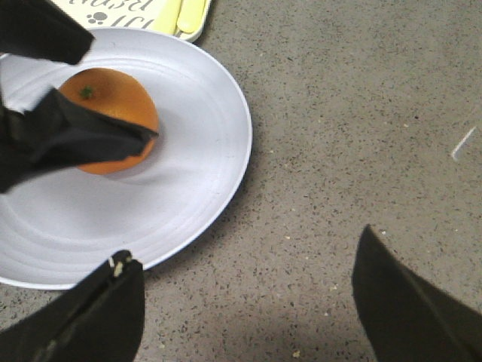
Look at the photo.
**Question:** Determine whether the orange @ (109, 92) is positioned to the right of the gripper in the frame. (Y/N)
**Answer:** N

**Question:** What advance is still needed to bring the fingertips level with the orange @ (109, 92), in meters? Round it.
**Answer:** 0.14

